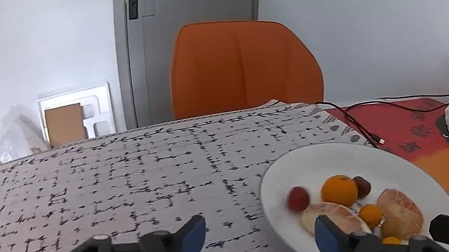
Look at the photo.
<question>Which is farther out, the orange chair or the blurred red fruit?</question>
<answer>The orange chair.</answer>
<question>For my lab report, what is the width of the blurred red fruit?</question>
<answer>2 cm.</answer>
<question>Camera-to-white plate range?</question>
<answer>31 cm.</answer>
